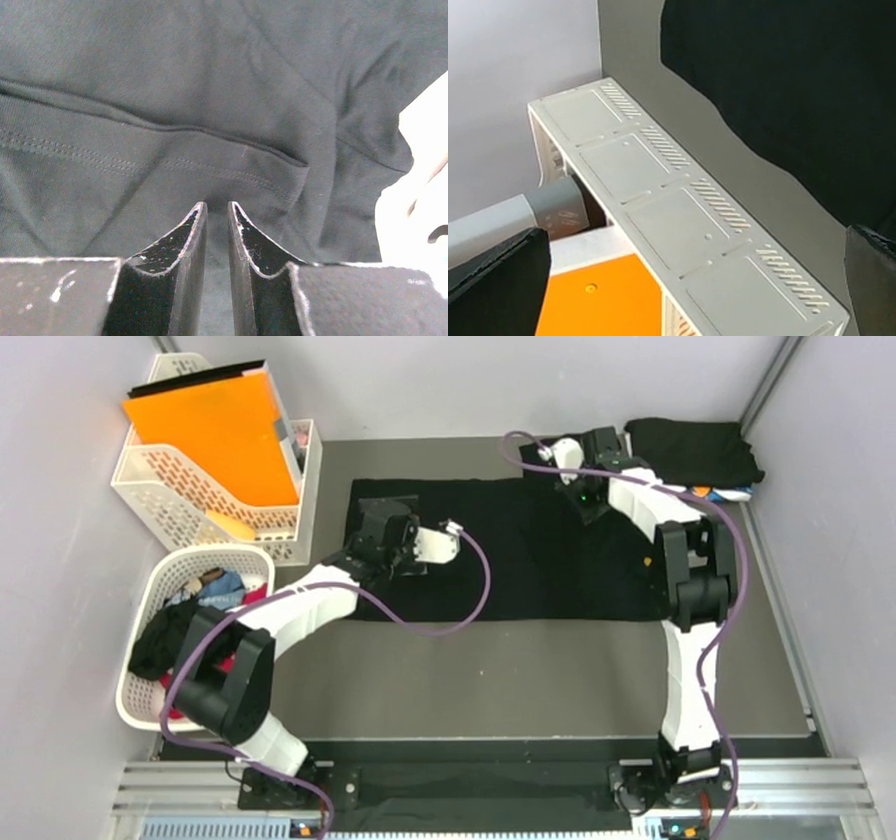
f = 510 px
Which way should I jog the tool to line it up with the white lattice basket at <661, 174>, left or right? Left.
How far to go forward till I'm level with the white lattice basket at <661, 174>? 0.185 meters.
